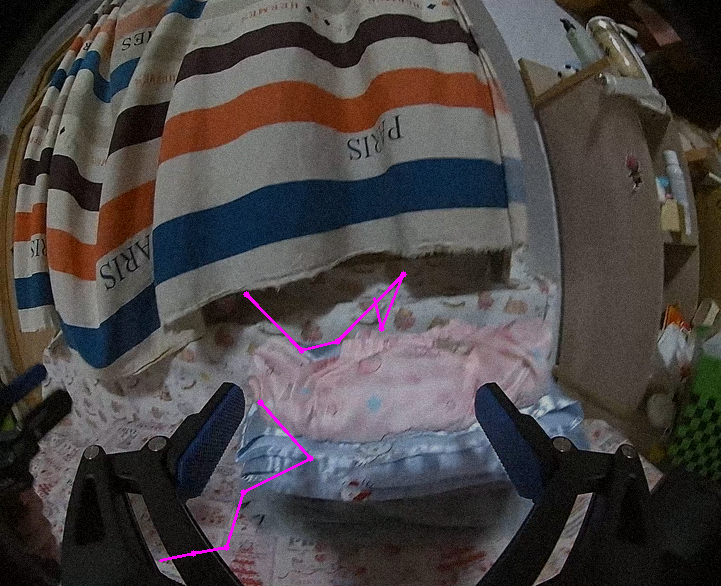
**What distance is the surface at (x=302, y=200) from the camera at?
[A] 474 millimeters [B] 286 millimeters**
B

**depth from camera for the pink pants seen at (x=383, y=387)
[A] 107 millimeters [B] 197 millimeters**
B

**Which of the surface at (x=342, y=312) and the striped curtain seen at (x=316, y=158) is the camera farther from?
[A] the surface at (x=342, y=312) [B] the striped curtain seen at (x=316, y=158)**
A

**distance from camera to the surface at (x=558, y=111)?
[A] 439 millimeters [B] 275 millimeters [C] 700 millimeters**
B

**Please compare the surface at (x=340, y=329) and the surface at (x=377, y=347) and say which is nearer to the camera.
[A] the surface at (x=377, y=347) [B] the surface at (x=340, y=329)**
A

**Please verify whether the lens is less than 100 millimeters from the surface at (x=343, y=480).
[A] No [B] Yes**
A

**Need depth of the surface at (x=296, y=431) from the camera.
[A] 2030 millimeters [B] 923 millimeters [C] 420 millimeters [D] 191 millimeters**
D

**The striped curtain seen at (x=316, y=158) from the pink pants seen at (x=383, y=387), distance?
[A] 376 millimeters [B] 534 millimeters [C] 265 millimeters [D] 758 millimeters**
C

